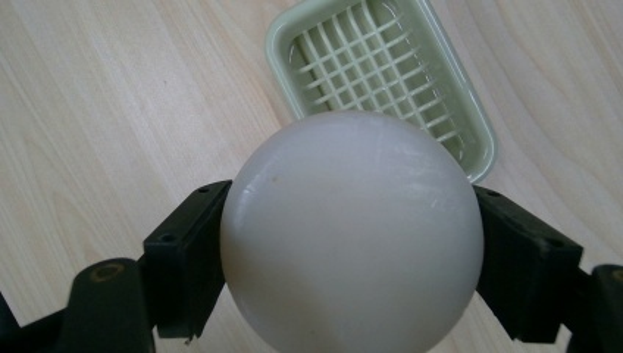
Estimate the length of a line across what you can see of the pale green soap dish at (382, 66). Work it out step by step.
Real size ≈ 10.9 cm
Edge pixels: (271, 27), (479, 102)
Apparent size = √((479 - 271)² + (102 - 27)²) = 221 px
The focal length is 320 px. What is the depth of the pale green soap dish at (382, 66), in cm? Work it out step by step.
Depth = focal length · real size / apparent size = 320 · 10.9 / 221 = 15.8 cm
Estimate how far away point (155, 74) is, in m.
0.20
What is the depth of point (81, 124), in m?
0.21
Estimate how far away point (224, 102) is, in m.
0.20
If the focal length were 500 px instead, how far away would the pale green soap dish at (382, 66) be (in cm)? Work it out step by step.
Depth = focal length · real size / apparent size = 500 · 10.9 / 221 = 24.7 cm
